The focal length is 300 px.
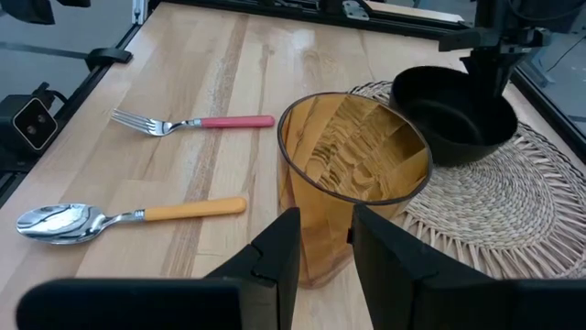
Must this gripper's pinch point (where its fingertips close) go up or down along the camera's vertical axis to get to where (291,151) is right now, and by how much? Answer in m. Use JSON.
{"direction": "up", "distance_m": 0.028}

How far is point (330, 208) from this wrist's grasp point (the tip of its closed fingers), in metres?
0.042

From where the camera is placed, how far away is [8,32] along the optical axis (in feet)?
5.672

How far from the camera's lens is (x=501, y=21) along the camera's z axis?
34.4 cm

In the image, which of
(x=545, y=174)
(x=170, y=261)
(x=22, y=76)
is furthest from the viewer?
(x=22, y=76)

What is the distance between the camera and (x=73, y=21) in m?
1.919

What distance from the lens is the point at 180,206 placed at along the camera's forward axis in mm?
291

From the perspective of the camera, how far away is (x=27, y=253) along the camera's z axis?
0.822 ft

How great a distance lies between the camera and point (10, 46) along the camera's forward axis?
1650 mm

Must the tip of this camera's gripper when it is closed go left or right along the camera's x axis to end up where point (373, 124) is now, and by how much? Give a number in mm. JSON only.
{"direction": "right", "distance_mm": 44}

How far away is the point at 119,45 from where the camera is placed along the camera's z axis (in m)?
0.474

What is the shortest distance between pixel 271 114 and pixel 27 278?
306 mm

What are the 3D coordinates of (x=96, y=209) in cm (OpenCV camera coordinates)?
(-18.5, 4.0, 27.5)

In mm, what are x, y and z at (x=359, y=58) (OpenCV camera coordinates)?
(125, -207, 565)

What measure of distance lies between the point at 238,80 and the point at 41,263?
1.081 feet

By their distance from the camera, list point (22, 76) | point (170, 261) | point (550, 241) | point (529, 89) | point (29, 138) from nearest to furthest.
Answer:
1. point (170, 261)
2. point (29, 138)
3. point (550, 241)
4. point (529, 89)
5. point (22, 76)

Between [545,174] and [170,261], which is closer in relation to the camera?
[170,261]

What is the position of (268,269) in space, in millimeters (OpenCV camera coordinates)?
(-5, 21, 61)

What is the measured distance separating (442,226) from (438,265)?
0.986 ft

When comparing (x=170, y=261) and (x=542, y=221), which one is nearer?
(x=170, y=261)

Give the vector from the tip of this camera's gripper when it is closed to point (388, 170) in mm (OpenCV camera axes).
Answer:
(55, -16, 96)

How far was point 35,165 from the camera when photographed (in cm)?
30.8

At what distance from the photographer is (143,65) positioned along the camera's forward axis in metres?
0.451

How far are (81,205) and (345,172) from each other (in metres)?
0.238

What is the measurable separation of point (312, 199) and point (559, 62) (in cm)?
362.8

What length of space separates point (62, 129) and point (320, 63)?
0.396m

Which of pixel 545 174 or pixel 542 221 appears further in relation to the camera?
pixel 545 174
